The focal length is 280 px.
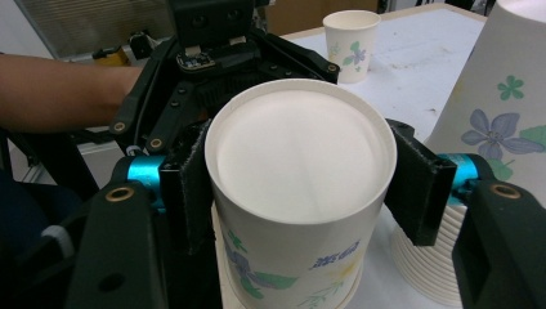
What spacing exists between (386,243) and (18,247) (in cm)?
32.2

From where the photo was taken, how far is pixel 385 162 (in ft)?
0.260

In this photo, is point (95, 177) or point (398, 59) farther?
point (95, 177)

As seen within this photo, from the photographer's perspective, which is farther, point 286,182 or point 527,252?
point 286,182

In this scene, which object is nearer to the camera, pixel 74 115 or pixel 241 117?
pixel 241 117

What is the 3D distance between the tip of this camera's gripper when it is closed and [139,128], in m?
0.078

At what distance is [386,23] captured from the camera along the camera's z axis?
1.811 feet

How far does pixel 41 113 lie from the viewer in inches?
11.18

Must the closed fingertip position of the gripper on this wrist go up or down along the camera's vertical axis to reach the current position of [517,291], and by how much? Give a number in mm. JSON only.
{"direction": "down", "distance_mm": 17}

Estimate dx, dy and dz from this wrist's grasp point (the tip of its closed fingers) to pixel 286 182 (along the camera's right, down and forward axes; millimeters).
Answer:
(-5, 1, -36)

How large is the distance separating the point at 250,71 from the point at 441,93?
0.982ft

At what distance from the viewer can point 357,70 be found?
1.265ft

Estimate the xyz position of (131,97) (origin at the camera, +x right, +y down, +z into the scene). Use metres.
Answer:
(-0.070, -0.028, 0.138)

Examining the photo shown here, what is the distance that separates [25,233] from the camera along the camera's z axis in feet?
0.873

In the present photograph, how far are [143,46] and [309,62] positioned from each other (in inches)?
97.53

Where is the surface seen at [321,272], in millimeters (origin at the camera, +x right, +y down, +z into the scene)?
(14, 35, 83)

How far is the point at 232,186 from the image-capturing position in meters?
0.077

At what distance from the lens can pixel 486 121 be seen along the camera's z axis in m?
0.108

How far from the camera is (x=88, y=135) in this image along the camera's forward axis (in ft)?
4.566

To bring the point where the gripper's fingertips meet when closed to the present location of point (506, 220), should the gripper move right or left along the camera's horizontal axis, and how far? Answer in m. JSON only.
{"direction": "right", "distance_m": 0.039}

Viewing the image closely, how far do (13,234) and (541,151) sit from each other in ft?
1.246

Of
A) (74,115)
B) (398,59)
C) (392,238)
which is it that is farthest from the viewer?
(398,59)

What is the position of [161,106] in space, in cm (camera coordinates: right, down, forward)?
(-6.0, -2.6, 15.0)

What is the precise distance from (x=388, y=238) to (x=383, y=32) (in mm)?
438

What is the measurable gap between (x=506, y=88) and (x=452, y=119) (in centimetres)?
2.8

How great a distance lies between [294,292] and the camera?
9.1 centimetres

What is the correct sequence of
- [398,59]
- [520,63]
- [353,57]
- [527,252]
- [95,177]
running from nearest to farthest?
1. [527,252]
2. [520,63]
3. [353,57]
4. [398,59]
5. [95,177]
